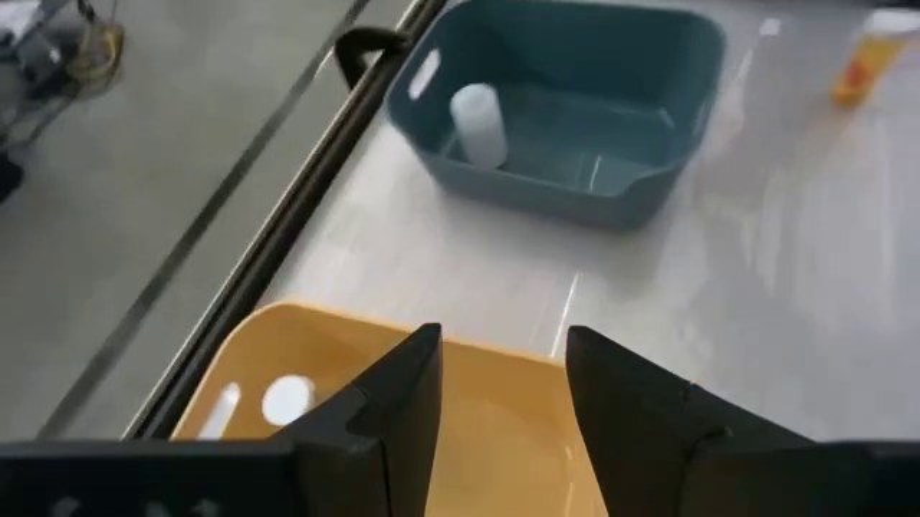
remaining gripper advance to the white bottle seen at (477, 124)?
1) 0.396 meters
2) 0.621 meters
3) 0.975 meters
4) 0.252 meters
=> 4
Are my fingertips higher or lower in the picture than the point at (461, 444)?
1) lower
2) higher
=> 2
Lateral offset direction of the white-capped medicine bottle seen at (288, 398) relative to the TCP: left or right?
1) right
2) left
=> 2
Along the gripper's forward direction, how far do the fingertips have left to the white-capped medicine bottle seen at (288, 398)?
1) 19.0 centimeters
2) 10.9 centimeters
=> 2
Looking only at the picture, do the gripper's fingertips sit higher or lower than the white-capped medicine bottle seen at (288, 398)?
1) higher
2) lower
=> 1
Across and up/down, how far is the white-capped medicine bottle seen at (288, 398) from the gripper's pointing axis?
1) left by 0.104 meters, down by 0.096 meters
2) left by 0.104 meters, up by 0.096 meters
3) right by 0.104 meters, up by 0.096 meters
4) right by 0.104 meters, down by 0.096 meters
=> 1
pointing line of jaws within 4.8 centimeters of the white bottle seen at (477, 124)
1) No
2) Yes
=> 2
